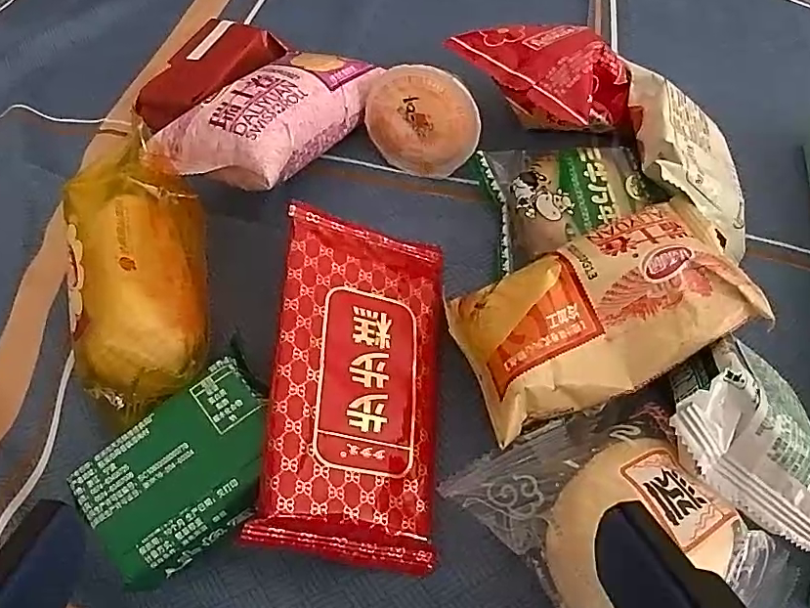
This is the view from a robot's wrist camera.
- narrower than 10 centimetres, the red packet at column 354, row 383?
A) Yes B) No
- A)
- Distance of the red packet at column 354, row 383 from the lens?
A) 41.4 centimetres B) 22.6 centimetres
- B)
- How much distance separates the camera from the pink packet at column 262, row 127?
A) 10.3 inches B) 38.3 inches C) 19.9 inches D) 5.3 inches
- A)
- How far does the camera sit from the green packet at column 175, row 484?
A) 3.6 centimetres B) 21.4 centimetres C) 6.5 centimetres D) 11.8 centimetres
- B)
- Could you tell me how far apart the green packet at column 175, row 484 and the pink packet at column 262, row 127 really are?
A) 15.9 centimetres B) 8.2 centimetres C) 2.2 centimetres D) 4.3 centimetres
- A)
